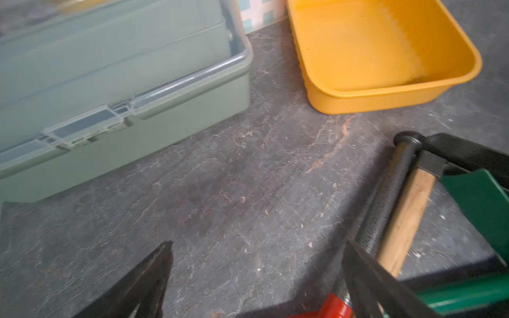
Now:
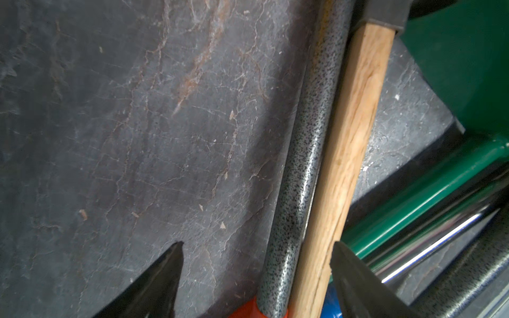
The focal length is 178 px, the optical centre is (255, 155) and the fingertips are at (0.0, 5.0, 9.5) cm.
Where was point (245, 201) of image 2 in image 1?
[329, 235]
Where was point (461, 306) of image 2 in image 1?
out of view
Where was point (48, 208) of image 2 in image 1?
[231, 189]
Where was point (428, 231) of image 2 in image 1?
out of view
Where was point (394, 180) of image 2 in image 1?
[443, 277]
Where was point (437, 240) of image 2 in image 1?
out of view
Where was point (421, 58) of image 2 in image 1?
[459, 200]
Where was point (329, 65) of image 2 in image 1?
[396, 177]
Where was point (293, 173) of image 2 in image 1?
[370, 219]
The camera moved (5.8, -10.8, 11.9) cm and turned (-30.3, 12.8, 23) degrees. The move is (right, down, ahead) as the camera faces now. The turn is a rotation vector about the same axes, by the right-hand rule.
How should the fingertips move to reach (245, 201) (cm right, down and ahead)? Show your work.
In image 1: (329, 235)
Lens distortion: small
Without the rotation = (329, 235) rotated by (30.3, -12.8, -23) degrees = (288, 113)
Disparity in y = 113 - 201 = -88 px
Pixels from centre = 113 - 155 = -42 px
Depth = (focal length · move down - pixels from centre · move ahead) / disparity = (178 · (-10.8) - (-42) · 11.9) / (-88) = (-1922.4 - (-499.8)) / (-88) = -1422.6 / (-88) = 16.2 cm
Right of the camera ≈ -1.0 cm
Down from the camera ≈ 3.9 cm
From the fingertips = (right, down, depth) - fingertips = (-1.0, 3.9, 16.2) - (0.0, 5.0, 9.5) = (-1.0, -1.1, 6.7) cm
Would the fingertips close on that exact spot? no
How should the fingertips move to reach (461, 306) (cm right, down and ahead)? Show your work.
In image 1: out of view, so can't triangulate
Depth by eye ≈ 14.3 cm
Right of the camera ≈ 16.5 cm
Down from the camera ≈ 11.4 cm
From the fingertips = (right, down, depth) - fingertips = (16.5, 11.4, 14.3) - (0.0, 5.0, 9.5) = (16.5, 6.4, 4.8) cm
Would the fingertips close on that exact spot? no
